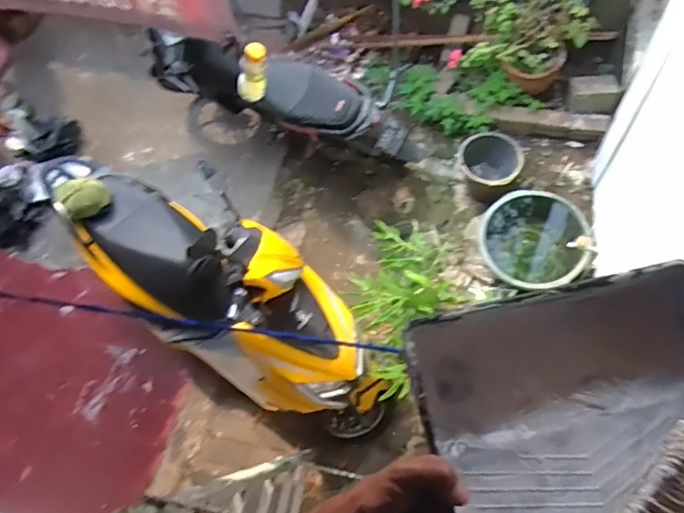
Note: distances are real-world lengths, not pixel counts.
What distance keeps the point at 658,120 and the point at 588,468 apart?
2331mm

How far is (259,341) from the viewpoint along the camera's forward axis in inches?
67.23

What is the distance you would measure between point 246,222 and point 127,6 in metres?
0.90

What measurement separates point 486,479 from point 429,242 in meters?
2.46

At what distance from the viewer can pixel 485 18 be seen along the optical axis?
2.55 meters

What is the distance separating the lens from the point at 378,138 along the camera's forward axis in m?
2.62

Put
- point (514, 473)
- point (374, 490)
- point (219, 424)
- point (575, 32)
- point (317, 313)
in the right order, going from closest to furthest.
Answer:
point (374, 490)
point (514, 473)
point (317, 313)
point (575, 32)
point (219, 424)

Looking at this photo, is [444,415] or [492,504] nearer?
[492,504]

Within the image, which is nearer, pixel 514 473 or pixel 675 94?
pixel 514 473

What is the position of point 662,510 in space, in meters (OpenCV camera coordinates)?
(0.177, 0.141, 0.262)

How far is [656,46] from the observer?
206.3cm

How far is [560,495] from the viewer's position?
0.41 metres

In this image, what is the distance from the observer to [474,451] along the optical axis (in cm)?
41.7

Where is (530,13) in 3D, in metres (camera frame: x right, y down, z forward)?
(0.944, -1.216, 2.404)

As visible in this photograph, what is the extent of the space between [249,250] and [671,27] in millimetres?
1949

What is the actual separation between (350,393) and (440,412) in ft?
5.71

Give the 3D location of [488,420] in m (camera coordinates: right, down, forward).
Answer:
(0.136, 0.150, 0.454)

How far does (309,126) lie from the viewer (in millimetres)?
2748

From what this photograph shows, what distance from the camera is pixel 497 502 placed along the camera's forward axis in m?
0.41

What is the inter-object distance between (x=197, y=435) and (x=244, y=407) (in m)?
0.28

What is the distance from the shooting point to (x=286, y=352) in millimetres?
1824

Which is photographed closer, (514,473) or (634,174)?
(514,473)

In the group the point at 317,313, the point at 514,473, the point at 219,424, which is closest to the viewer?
the point at 514,473
